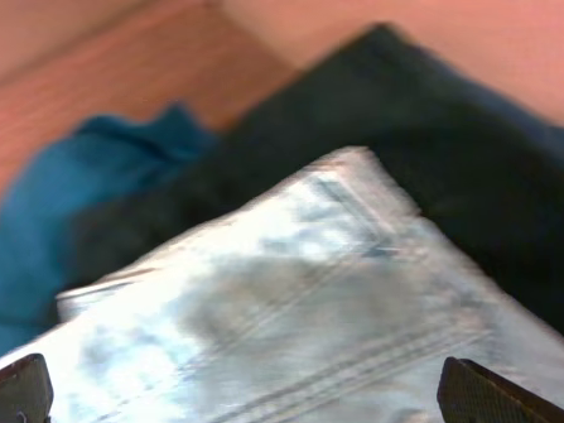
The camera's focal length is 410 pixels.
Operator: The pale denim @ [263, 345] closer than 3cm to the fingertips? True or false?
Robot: false
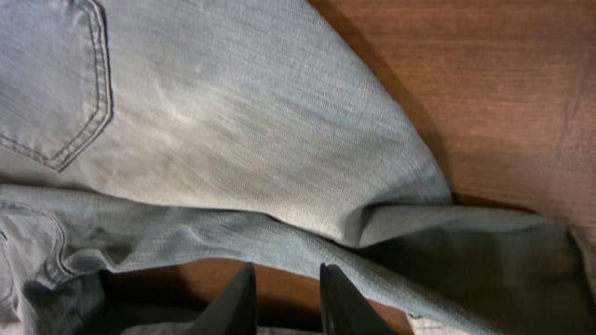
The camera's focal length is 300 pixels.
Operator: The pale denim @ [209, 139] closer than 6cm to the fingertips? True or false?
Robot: false
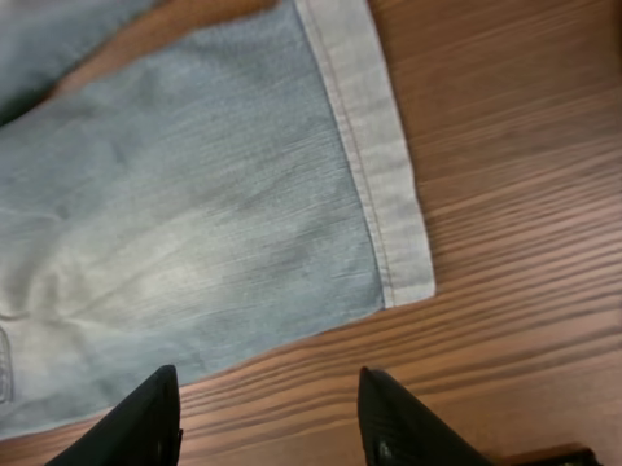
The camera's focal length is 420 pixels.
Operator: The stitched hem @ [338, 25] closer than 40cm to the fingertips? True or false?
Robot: true
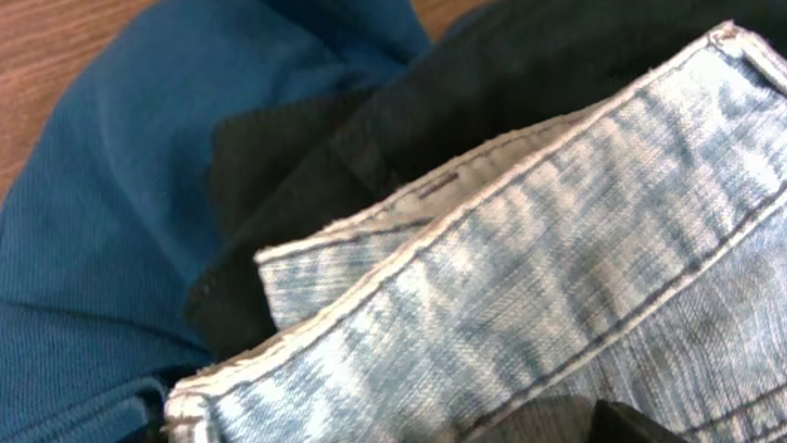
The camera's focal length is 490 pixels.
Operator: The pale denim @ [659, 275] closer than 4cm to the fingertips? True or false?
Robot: false
